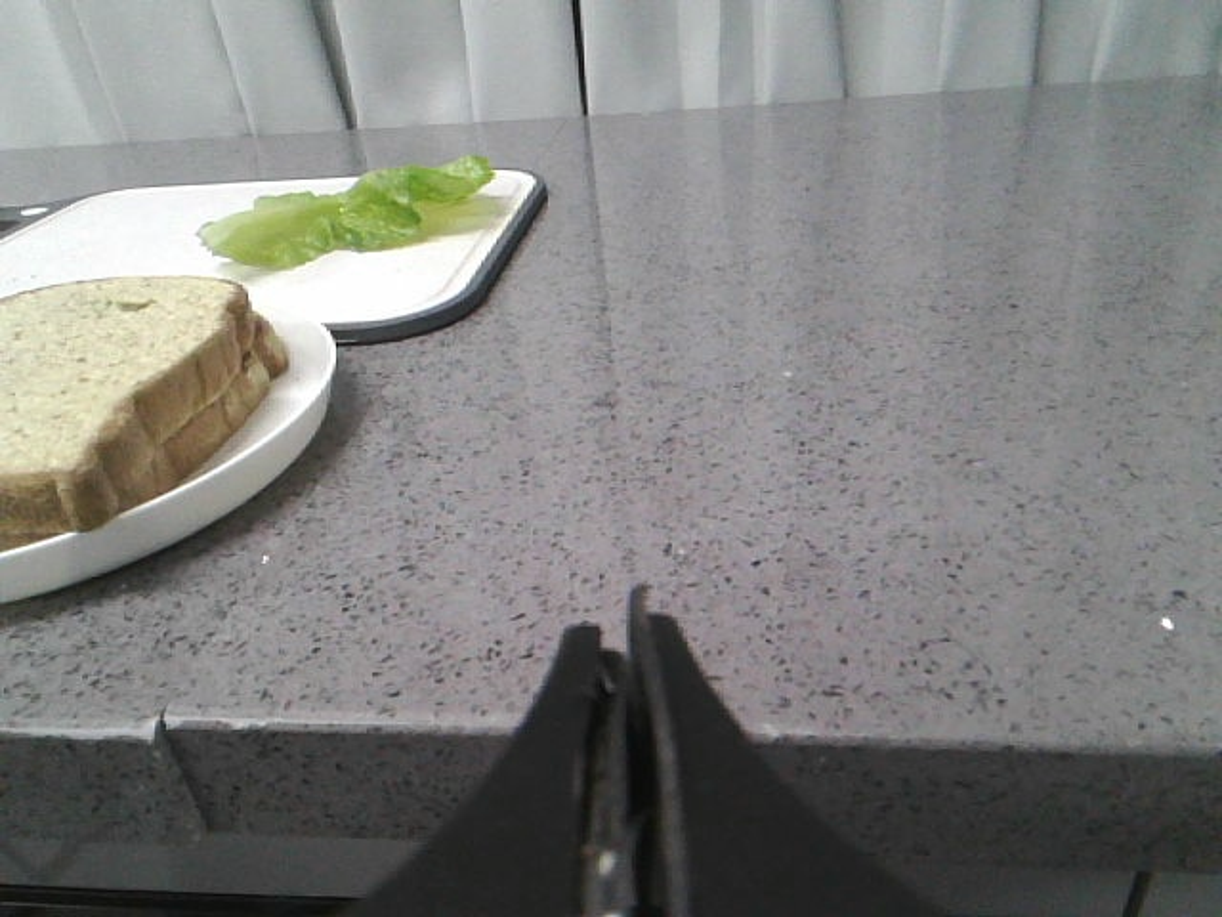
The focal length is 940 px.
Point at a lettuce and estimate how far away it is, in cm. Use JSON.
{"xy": [287, 230], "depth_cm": 46.6}
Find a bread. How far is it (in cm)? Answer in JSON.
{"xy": [128, 373], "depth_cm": 28.0}
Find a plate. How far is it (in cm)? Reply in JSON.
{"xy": [281, 425], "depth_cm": 28.4}
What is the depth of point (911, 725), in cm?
19.2
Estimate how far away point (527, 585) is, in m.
0.24
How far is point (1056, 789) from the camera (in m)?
0.19
